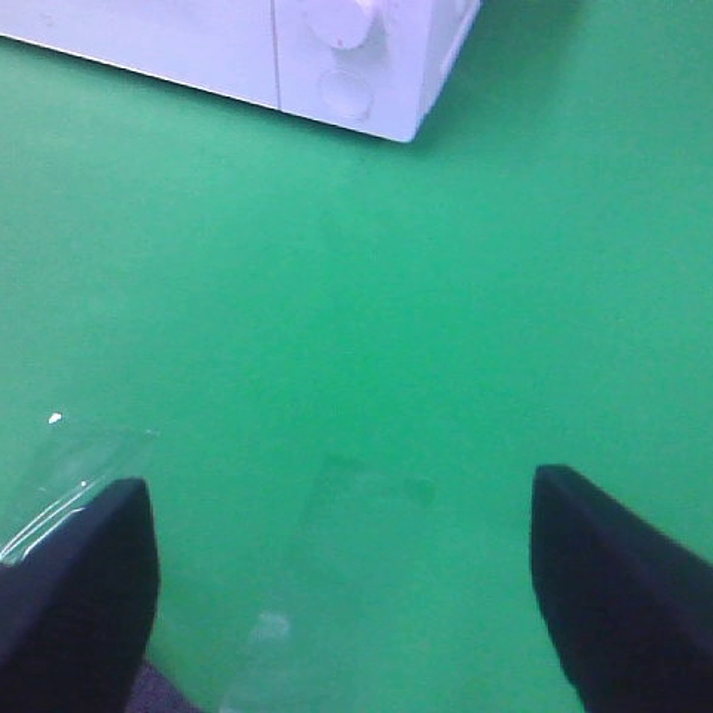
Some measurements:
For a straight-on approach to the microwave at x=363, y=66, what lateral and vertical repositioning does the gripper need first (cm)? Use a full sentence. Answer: The in-plane displacement between the gripper axis and the microwave at x=363, y=66 amounts to 2.5 cm right and 6.1 cm up.
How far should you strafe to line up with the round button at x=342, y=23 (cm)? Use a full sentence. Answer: The horizontal offset in the image from the tool tip to the round button at x=342, y=23 is 1.2 cm right.
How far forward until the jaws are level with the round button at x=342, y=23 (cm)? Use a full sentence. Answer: Counting only the direction the gripper points, the round button at x=342, y=23 is ahead of the jaw tips by 32.6 cm.
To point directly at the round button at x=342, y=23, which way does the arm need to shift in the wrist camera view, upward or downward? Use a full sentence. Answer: In image space, the end effector points at the round button at x=342, y=23 after moving up.
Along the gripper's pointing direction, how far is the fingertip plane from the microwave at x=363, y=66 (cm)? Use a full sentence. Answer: Depth-wise, along the approach, the microwave at x=363, y=66 lies in front of the fingers by 35.5 cm.
